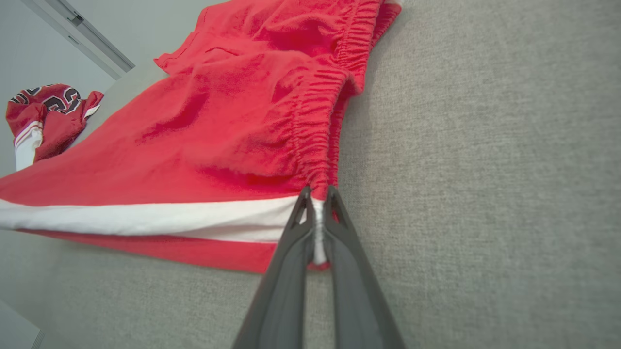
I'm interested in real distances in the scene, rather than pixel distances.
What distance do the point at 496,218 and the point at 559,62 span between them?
8.7cm

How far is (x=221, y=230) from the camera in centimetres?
13.2

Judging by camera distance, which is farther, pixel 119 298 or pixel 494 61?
pixel 119 298

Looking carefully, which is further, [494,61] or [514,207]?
[494,61]

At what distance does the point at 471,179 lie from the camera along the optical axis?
10.3 cm

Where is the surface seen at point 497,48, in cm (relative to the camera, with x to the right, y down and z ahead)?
(10.2, -7.0, 12.7)

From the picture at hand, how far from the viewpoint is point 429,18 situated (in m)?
0.162

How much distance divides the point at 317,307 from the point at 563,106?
14.1 centimetres

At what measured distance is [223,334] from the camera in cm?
12.5

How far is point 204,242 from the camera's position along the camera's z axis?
0.464 ft

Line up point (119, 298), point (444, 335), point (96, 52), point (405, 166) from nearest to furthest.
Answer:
point (444, 335)
point (405, 166)
point (119, 298)
point (96, 52)

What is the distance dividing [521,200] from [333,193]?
0.242ft

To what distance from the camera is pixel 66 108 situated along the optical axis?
1.474 ft

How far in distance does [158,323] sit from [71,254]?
0.158 metres

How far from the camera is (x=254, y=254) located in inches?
4.93

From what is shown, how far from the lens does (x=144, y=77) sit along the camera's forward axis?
1.242ft

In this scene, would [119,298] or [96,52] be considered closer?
[119,298]

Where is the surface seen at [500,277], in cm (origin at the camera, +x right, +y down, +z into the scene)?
(7.0, 3.8, 8.5)

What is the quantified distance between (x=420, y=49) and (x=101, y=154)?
0.271 meters

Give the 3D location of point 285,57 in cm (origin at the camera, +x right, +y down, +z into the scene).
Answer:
(-1.6, -7.3, 14.7)

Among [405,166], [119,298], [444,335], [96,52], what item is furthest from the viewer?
[96,52]

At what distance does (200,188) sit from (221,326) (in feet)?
0.266

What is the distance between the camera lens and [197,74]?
173 millimetres
